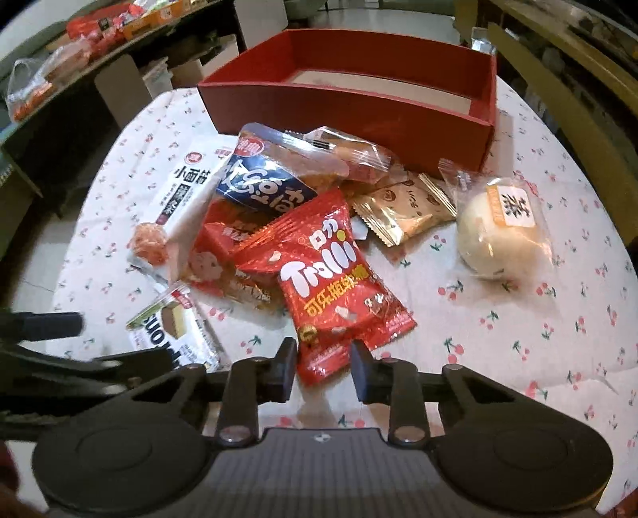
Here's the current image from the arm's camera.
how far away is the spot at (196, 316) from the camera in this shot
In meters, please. It's about 0.177 m away.
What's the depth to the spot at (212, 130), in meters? Roughly 0.307 m.
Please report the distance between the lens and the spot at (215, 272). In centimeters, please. 18.5 cm from the camera.
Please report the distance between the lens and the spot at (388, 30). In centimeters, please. That's 122.6 cm.
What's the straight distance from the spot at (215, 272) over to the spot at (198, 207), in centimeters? Close to 5.5 cm.
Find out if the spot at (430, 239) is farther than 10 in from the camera no
